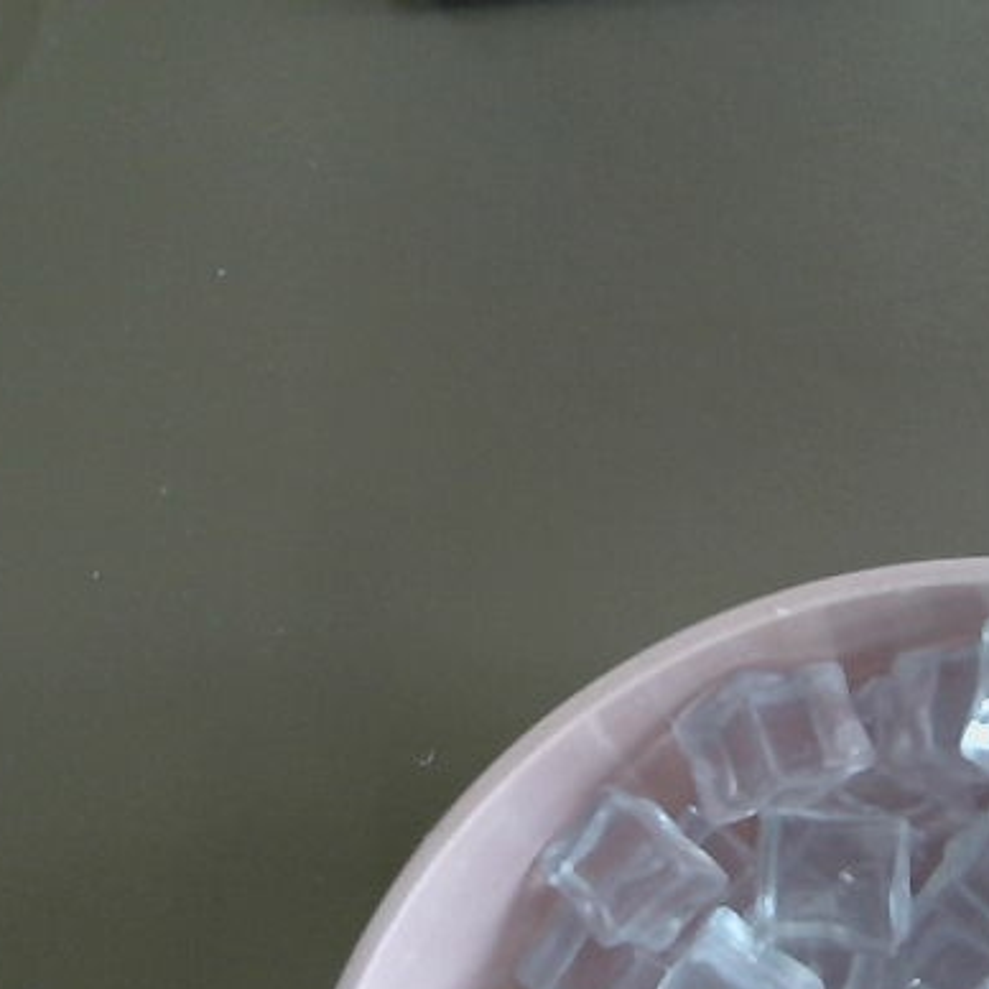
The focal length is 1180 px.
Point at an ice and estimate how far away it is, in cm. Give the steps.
Position in the image: (635, 878)
Opposite edges: (585, 826), (681, 927)
Apparent size = √((681 − 585)² + (927 − 826)²) = 139 px
Actual size ≈ 2.4 cm
Distance from the camera = focal length × actual size / apparent size = 1180 × 2.4 / 139 = 20.4 cm
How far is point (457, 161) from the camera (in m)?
0.276
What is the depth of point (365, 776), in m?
0.266
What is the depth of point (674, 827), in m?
0.210
